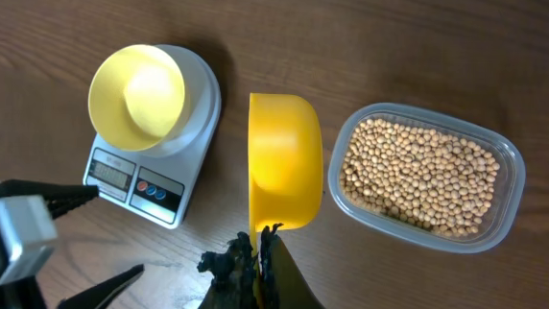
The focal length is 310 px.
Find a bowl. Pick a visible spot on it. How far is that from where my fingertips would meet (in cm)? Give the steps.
Where the fingertips would meet: pixel (246, 264), depth ≈ 9.5 cm
Bowl: pixel (416, 117), depth ≈ 29.7 cm
Forward = object depth - fingertip depth = 29.7 - 9.5 = 20.2 cm
Right of the fingertips ≈ 16.2 cm
Down from the fingertips ≈ -6.6 cm
Straight-line distance = √(forward² + right² + down²) = √(20.2² + 16.2² + (-6.6)²) = 26.7 cm
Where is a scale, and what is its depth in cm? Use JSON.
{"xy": [145, 179], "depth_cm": 40.0}
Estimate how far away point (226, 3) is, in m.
0.42
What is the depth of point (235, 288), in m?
0.07
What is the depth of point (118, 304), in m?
0.42
